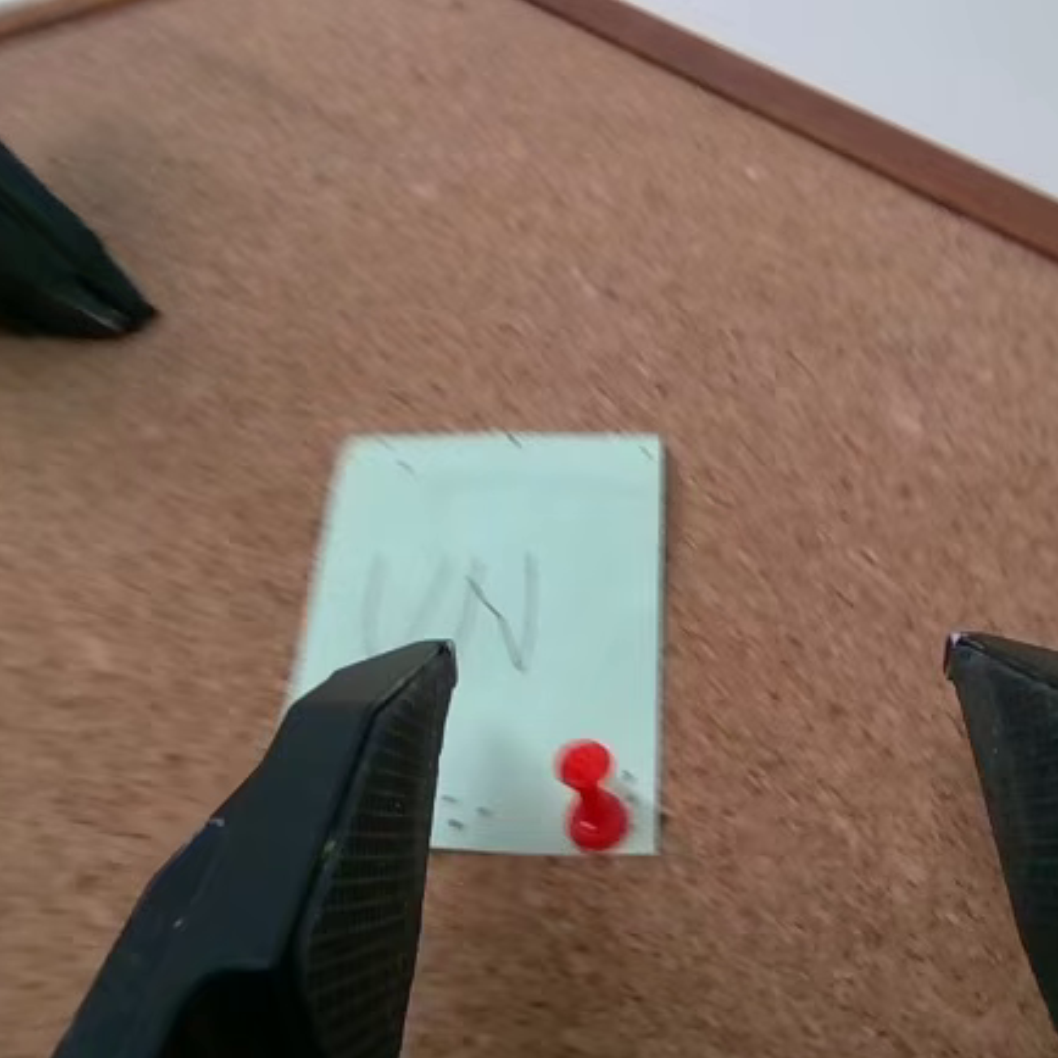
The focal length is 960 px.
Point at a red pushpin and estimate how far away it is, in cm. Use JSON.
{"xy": [598, 798], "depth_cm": 11.9}
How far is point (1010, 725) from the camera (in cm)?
9.5
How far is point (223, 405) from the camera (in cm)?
17.0
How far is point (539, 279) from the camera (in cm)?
19.2
